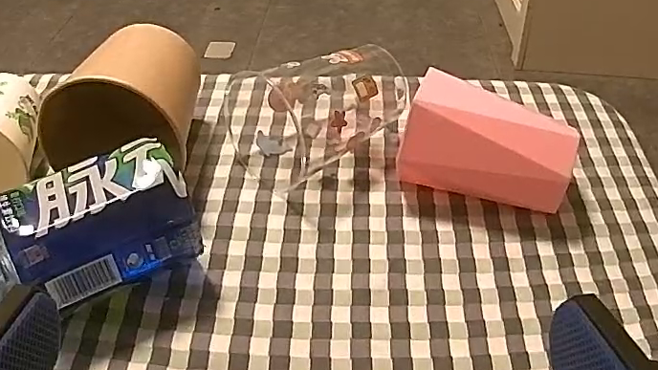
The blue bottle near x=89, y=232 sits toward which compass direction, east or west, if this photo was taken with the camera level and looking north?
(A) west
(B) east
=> (A)
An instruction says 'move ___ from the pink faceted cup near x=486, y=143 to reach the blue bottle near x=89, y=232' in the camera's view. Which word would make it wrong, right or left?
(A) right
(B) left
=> (A)
